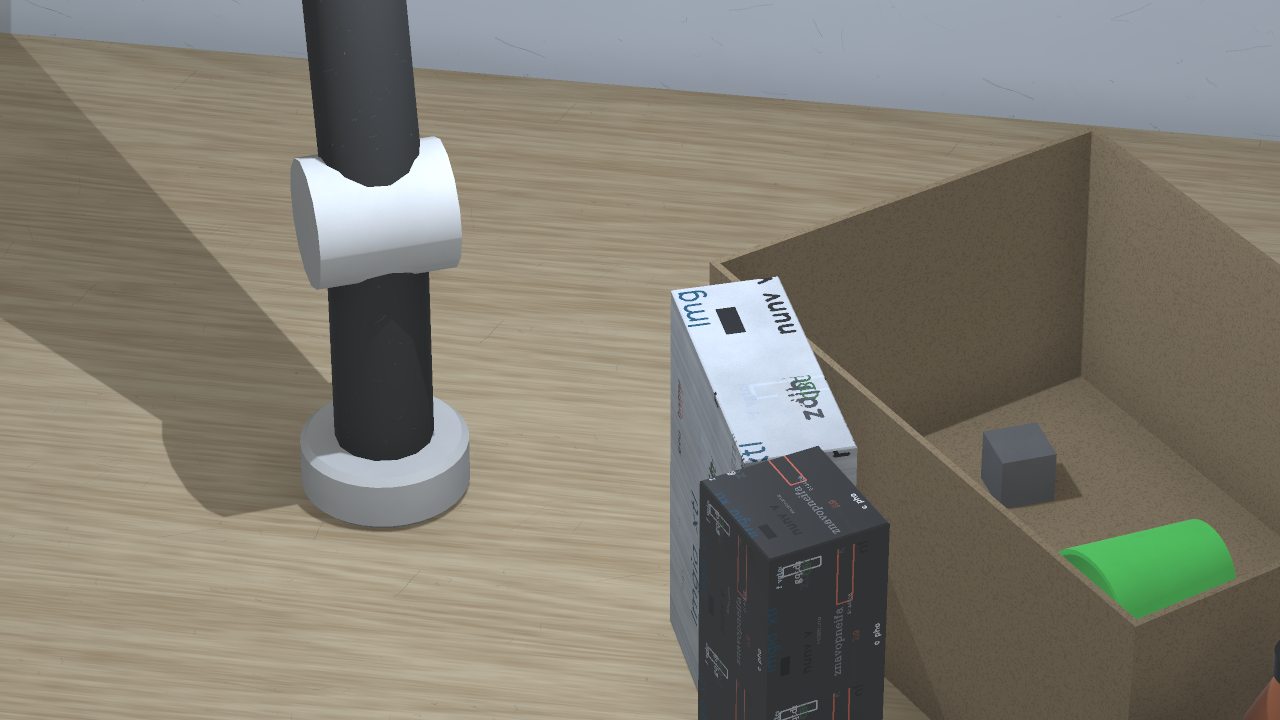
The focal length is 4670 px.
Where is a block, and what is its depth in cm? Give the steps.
Position in the image: (1018, 465)
Edge pixels: (1011, 426), (1025, 504)
Size in the image = sqrt((1025 - 1011)**2 + (504 - 426)**2) = 79 px
Actual size ~ 4.5 cm
Distance from the camera = focal length * actual size / size in the image = 4670 * 4.5 / 79 = 266.0 cm
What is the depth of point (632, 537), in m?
2.615
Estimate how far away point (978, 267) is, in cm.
265.0
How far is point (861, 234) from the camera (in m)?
2.584
